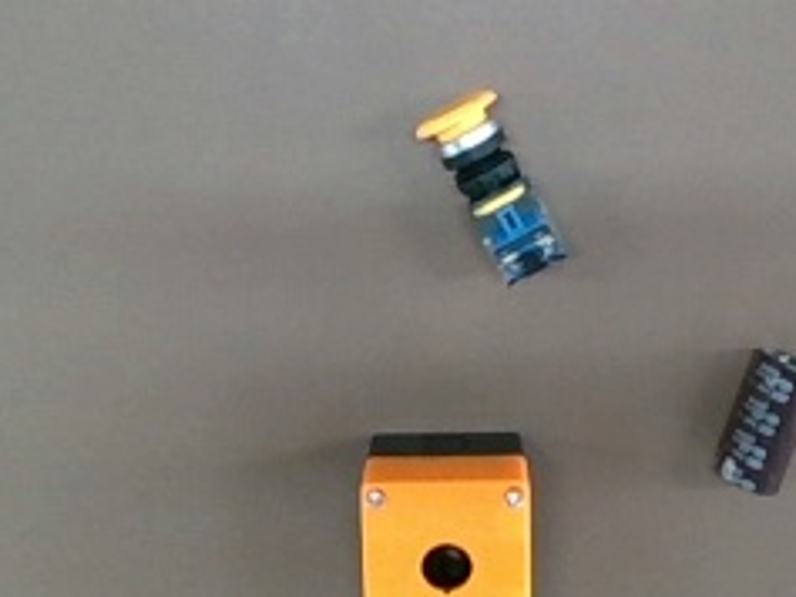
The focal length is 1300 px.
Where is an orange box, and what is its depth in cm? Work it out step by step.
Location: (448, 498)
Edge pixels: (364, 541), (528, 541)
Apparent size = 528 - 364 = 164 px
Actual size ≈ 7.0 cm
Distance = focal length · actual size / apparent size = 1300 · 7.0 / 164 = 55.5 cm
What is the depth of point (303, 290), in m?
0.60
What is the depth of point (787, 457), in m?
0.59
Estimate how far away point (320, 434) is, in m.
0.61
